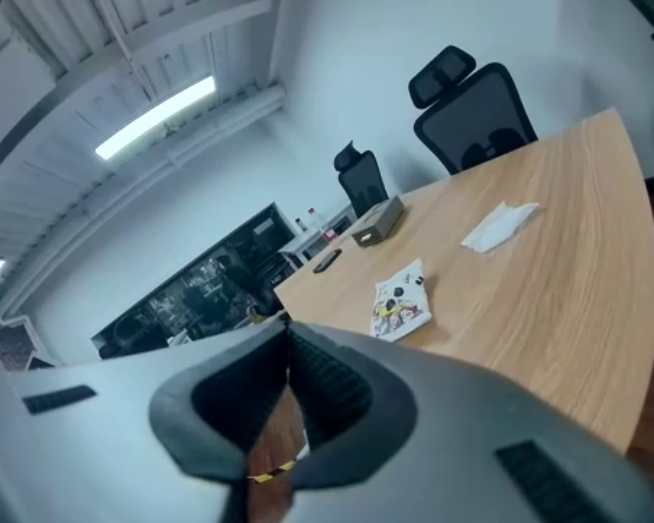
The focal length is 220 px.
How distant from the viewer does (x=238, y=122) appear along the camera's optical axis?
2311mm

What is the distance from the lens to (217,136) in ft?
7.54

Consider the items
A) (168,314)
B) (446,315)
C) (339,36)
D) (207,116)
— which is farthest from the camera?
(168,314)

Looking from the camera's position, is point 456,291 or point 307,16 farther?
point 307,16

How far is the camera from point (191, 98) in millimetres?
1342

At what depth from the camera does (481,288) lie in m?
0.31

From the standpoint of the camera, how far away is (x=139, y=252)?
2390mm

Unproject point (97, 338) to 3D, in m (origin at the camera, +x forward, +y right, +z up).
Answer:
(2.205, -3.329, -1.387)

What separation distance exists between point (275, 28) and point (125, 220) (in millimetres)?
3173

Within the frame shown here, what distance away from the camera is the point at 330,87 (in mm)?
1787

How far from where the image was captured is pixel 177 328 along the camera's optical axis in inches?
109.48

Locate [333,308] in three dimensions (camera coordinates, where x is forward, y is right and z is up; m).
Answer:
(0.581, 0.018, -0.123)

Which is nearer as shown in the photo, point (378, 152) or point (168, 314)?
point (378, 152)

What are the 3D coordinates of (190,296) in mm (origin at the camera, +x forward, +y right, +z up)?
(2808, -1946, -585)

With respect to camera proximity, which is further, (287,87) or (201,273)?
(201,273)

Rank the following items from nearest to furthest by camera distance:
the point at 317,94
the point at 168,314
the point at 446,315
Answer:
the point at 446,315 → the point at 317,94 → the point at 168,314

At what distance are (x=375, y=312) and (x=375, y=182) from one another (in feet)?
4.96

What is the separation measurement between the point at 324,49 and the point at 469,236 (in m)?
2.14

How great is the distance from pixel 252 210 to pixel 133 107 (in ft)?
6.62

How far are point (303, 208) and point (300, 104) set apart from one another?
1484 millimetres

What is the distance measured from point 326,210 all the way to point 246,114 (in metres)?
1.79

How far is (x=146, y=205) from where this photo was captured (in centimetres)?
236.0

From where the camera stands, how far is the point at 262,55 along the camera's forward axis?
183.2 cm
